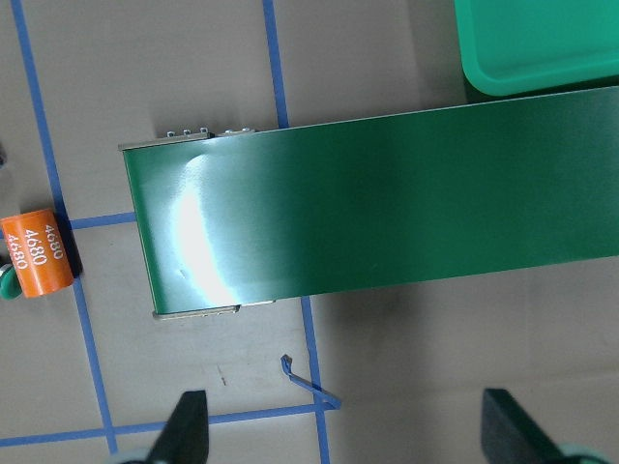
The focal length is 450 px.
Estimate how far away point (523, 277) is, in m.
0.48
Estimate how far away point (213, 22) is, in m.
0.43
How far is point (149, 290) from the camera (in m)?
0.48
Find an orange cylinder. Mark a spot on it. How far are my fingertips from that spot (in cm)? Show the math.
Where the fingertips would meet: pixel (346, 394), depth ≈ 16.0 cm
Orange cylinder: pixel (33, 239), depth ≈ 42.4 cm
Ahead = object depth - fingertip depth = 42.4 - 16.0 = 26.4 cm
Right of the fingertips ≈ -27.8 cm
Down from the fingertips ≈ -5.1 cm
Distance = sqrt(ahead^2 + right^2 + down^2) = sqrt(26.4^2 + (-27.8)^2 + (-5.1)^2) = 38.7 cm
